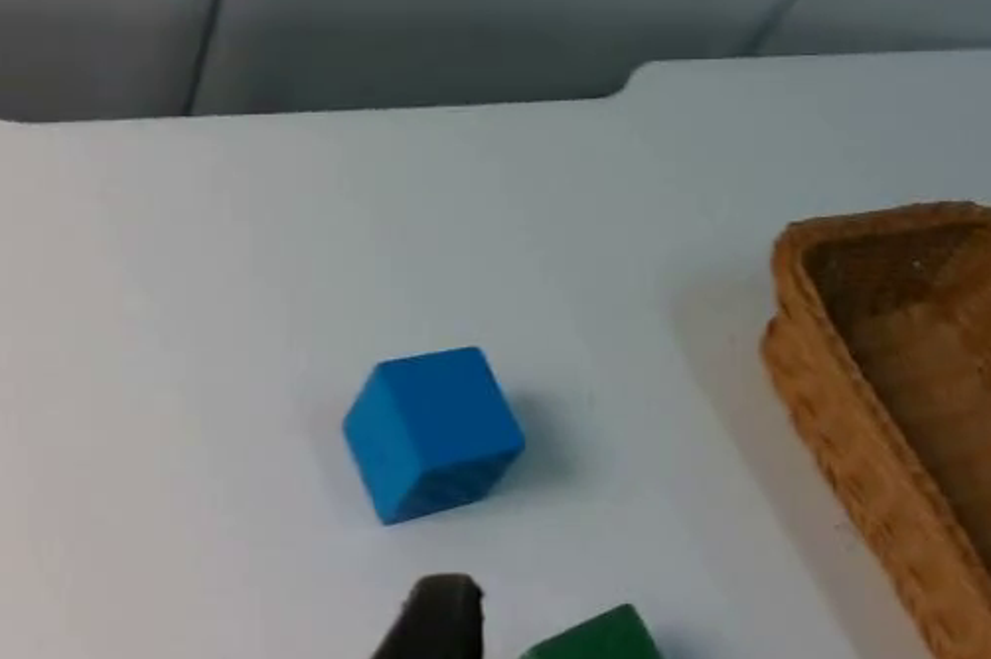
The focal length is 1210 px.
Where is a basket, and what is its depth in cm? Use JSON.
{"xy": [982, 437], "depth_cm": 67.0}
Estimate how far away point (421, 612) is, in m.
0.101
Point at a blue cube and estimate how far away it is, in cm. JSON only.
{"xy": [435, 435], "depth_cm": 48.2}
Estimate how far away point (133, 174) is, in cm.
57.5
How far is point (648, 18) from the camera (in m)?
0.793
